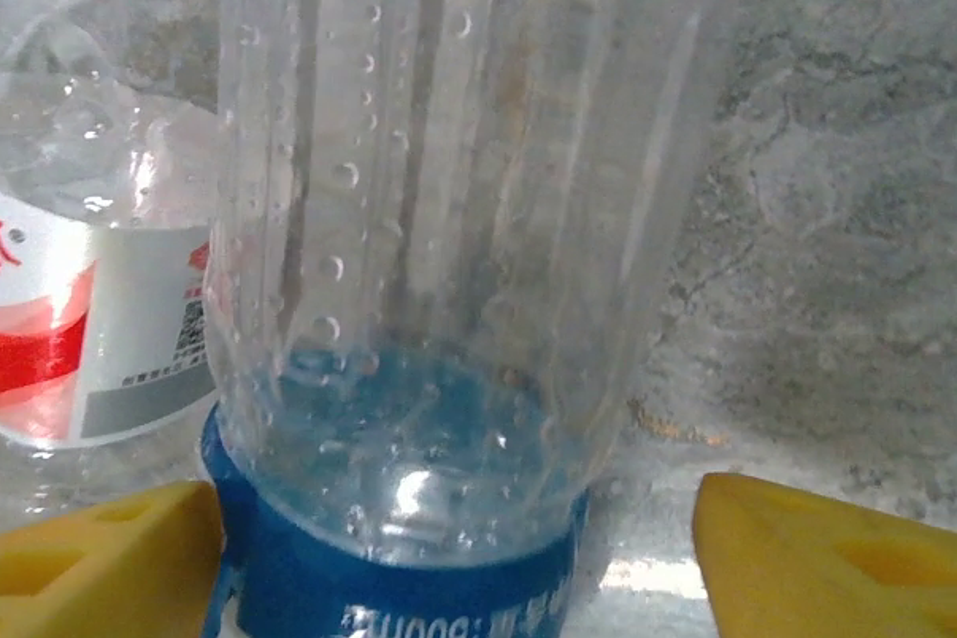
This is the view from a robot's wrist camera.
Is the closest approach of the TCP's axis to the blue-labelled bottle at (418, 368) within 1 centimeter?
no

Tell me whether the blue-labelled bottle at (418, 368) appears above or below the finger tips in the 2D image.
above

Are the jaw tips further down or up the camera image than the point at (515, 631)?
up

